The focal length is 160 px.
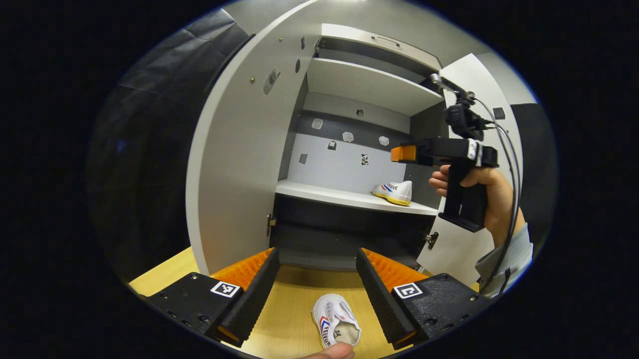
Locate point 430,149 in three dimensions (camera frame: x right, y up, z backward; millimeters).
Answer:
(141, 46, -163)

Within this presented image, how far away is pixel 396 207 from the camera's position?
1.179ft

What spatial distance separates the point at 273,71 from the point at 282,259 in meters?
0.428

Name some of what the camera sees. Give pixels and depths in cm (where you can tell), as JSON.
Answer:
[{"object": "grey wall", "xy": [449, 35]}, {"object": "pale wooden floor", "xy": [294, 294], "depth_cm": 33.4}]

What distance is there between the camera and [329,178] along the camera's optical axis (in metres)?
0.644

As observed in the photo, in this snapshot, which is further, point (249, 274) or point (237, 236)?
point (237, 236)

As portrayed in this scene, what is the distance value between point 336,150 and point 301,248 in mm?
434

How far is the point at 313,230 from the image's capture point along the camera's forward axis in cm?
56.8

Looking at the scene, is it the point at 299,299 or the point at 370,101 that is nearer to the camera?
the point at 299,299

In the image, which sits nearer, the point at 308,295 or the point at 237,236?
the point at 237,236

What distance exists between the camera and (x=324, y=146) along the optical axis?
62.8 centimetres

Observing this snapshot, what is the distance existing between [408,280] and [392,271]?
1.8 centimetres

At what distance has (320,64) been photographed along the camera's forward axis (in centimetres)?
37.7

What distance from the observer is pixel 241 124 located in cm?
13.7

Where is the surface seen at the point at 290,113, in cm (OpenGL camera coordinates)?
(-6.2, 16.9, -31.6)

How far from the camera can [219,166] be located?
12.0 cm

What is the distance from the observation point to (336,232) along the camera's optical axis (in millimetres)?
579

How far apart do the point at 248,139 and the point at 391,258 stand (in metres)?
0.510
